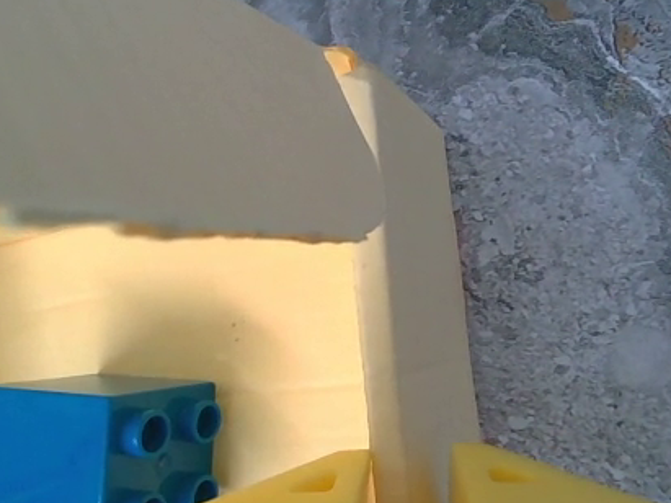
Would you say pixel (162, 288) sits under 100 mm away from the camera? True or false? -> False
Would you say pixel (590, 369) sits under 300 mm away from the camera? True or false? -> True
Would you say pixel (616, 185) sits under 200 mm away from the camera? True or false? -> True
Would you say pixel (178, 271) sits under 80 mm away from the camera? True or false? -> False
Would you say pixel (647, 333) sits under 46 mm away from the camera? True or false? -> False
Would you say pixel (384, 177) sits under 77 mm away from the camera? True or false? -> False
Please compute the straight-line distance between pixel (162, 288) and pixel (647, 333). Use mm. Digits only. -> 112
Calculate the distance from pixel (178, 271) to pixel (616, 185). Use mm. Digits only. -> 104
